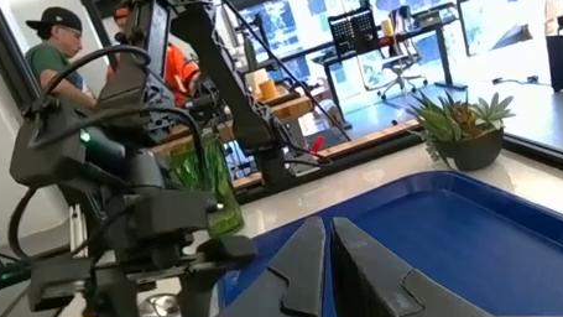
Operator: Of the two, the spot at pixel (x=369, y=48) and the spot at pixel (x=150, y=42), which one is farther back?
A. the spot at pixel (x=369, y=48) B. the spot at pixel (x=150, y=42)
Robot: A
Operator: How much deeper does the spot at pixel (x=535, y=66) sit in the image than the spot at pixel (x=89, y=218)?
A. 301 centimeters B. 615 centimeters
Robot: A
Operator: Say how far the spot at pixel (x=535, y=66) is from the spot at pixel (x=150, y=42).
A. 55 centimeters B. 215 centimeters C. 109 centimeters D. 424 centimeters
Robot: D
